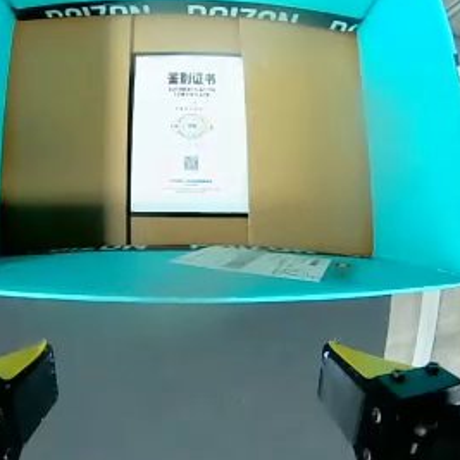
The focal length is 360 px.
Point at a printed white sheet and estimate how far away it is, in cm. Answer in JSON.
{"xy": [190, 131], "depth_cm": 34.7}
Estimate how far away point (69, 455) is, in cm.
35.1
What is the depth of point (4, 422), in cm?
7.1
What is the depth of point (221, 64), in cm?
34.5
